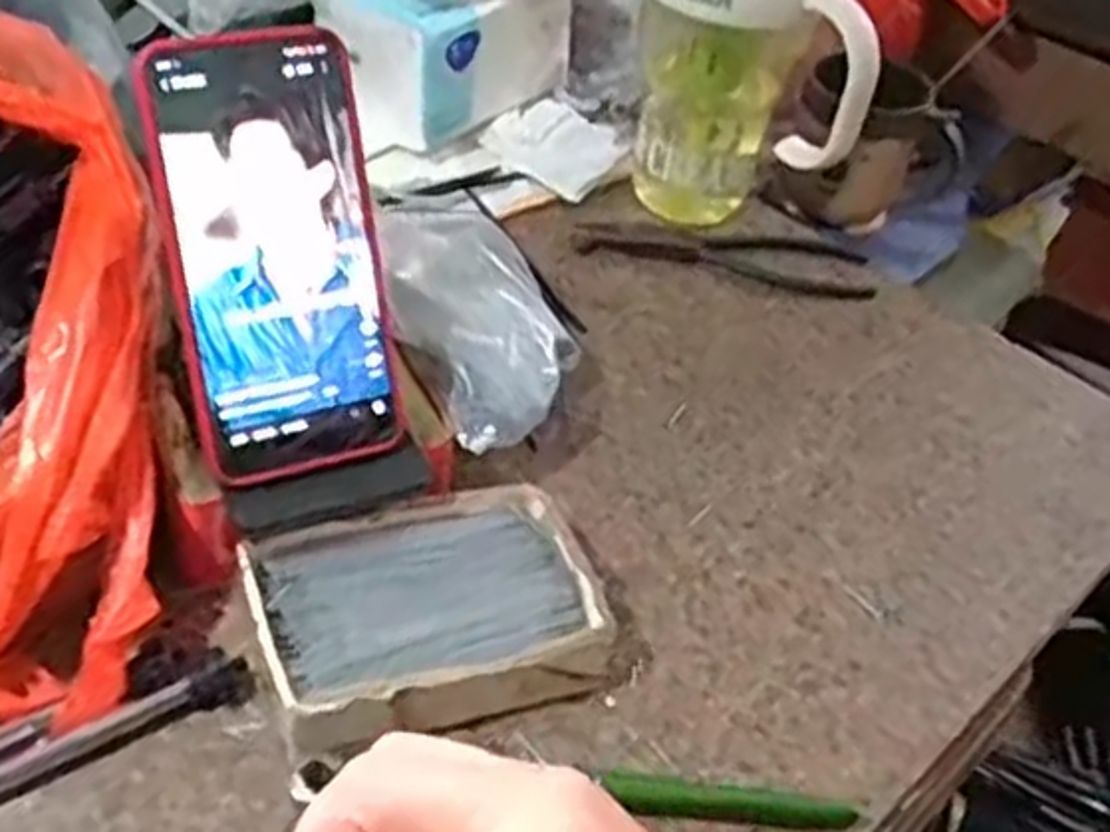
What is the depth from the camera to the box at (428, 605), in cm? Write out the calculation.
Opposite edges: (262, 661), (599, 576)
True size parallel to the image plane ≈ 13.4 cm
Size in pixels = √((599 − 262)² + (661 − 576)²) = 348 px
Focal length ≈ 1260 px
Depth = focal length × true size ÷ size in pixels = 1260 × 13.4 ÷ 348 = 48.5 cm
